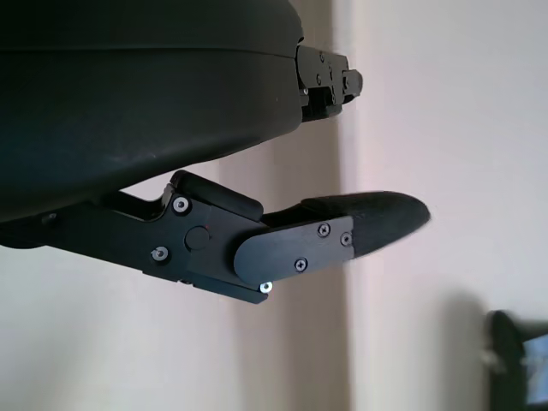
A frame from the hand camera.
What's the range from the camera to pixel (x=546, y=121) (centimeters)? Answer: Its depth is about 48.9 cm.
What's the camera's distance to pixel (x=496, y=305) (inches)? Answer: Its depth is about 20.6 in.
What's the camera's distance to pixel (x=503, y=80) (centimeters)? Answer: Pixel (x=503, y=80) sits about 47.8 cm away.
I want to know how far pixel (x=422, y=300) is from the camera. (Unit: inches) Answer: Somewhere near 20.4 in.
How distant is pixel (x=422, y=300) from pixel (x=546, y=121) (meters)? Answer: Straight line: 0.323 m.
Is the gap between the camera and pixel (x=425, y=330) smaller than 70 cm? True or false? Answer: True
